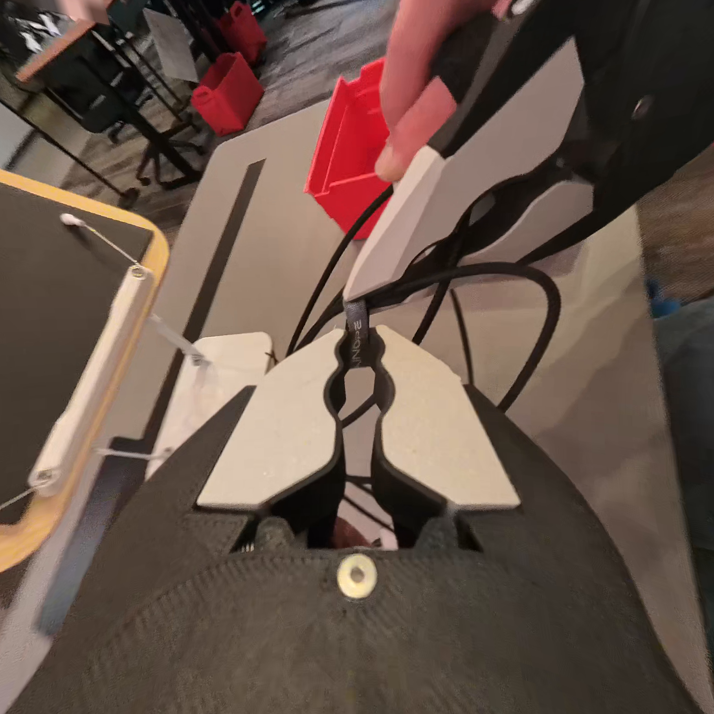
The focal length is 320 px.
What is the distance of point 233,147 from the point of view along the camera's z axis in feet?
2.396

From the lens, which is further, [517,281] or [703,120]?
[517,281]

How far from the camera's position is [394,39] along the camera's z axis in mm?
112

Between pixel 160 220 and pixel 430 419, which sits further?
pixel 160 220

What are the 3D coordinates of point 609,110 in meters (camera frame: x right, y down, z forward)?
(0.080, -0.078, 0.099)

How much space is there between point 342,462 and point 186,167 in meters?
2.857

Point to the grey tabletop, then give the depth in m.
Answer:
(268,265), 0.518 m

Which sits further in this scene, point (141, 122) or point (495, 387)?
point (141, 122)

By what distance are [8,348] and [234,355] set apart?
0.228m

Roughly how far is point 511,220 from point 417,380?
0.079 metres

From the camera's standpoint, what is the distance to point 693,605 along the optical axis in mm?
206

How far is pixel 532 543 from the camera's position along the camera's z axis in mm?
57

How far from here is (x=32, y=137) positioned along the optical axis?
417.3 cm

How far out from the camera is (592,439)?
0.856ft

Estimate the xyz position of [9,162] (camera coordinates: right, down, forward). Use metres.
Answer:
(-4.184, -2.347, 3.839)

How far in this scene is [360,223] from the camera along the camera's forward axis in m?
0.163

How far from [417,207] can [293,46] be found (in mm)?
3495

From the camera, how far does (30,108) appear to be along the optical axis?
4.548 m

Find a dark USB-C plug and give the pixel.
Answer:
(356, 330)
